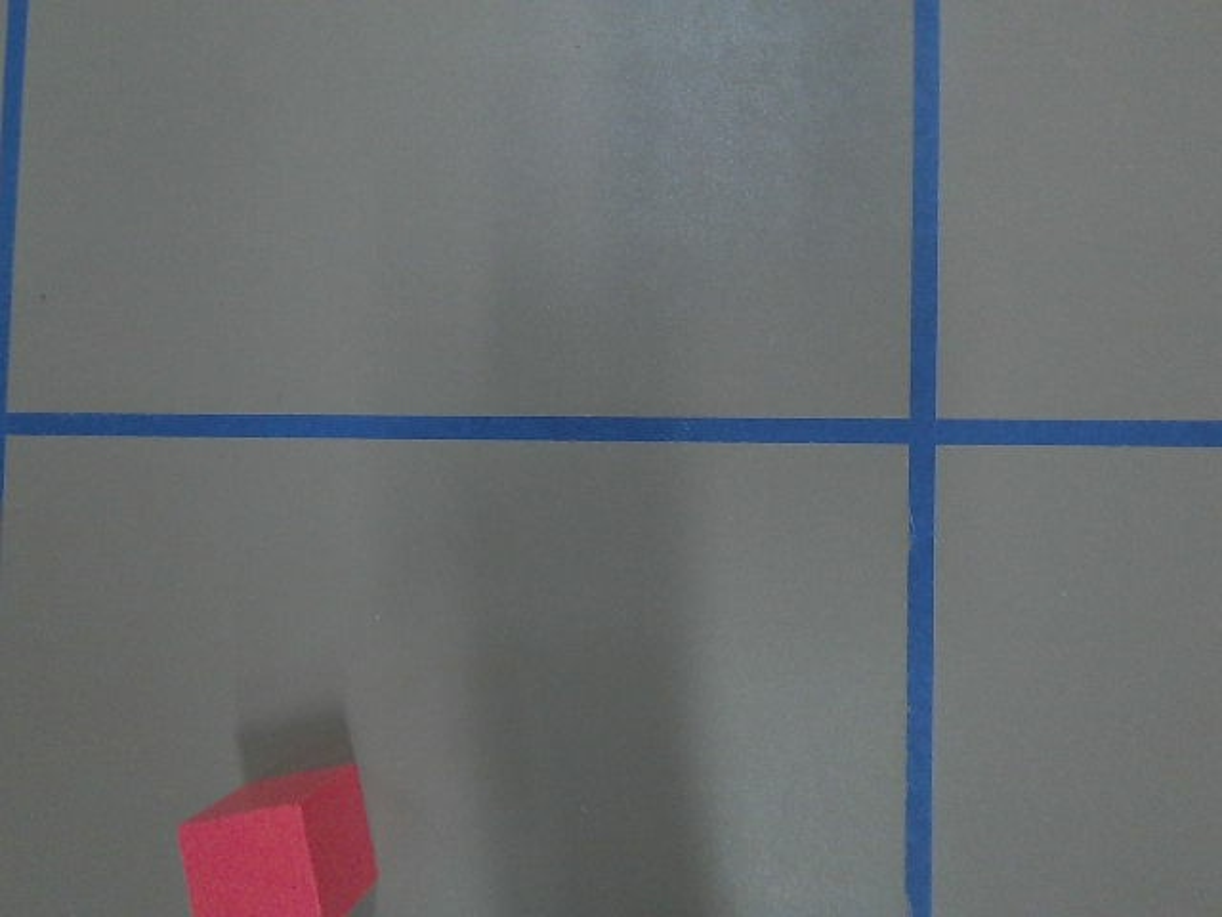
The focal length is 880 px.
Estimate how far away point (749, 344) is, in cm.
35.8
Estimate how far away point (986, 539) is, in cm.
34.7
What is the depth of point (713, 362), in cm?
36.0
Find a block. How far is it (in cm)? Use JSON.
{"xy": [281, 849], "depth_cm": 32.2}
